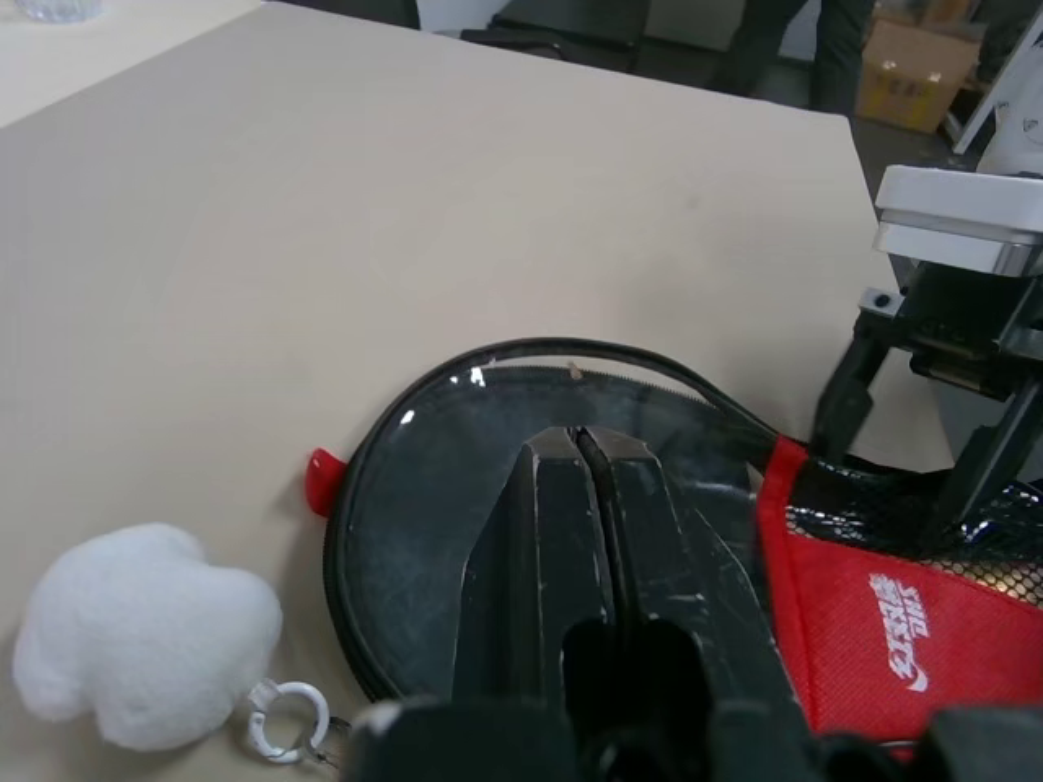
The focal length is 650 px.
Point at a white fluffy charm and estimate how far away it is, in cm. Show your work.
Pixel: (144, 637)
Opposite edges: (165, 748), (184, 531)
Apparent size = sqrt((184 - 165)**2 + (748 - 531)**2) = 218 px
Real size ~ 5.8 cm
Depth = focal length * real size / apparent size = 650 * 5.8 / 218 = 17.3 cm
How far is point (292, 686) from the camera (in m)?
0.183
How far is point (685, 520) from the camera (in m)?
0.071
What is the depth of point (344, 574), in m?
0.198
